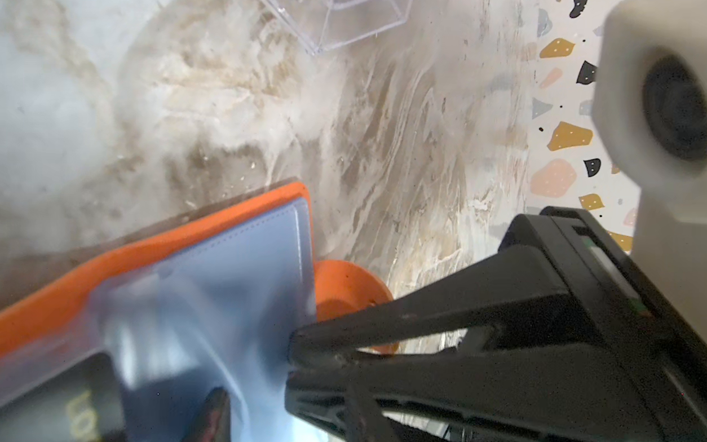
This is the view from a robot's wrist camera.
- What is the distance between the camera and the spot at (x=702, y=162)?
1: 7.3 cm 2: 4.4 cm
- 1: 7.3 cm
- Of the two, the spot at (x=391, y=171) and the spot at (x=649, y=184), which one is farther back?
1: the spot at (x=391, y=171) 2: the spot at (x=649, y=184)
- 1: the spot at (x=391, y=171)
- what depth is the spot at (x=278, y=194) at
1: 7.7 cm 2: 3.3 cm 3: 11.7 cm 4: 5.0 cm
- 3: 11.7 cm
